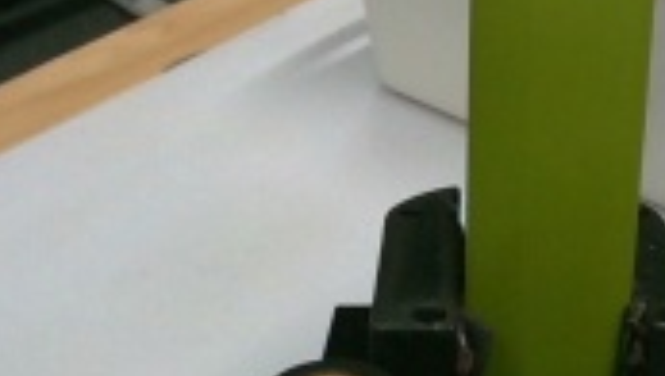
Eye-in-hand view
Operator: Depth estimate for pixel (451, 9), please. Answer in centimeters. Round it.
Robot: 34 centimeters
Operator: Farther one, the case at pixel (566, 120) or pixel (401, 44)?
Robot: pixel (401, 44)
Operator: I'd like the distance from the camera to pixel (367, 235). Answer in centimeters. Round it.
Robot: 33 centimeters
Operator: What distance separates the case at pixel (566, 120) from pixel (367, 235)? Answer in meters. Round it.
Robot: 0.25 meters
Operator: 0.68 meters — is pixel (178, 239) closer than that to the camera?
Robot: yes
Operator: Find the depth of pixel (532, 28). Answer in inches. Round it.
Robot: 3 inches
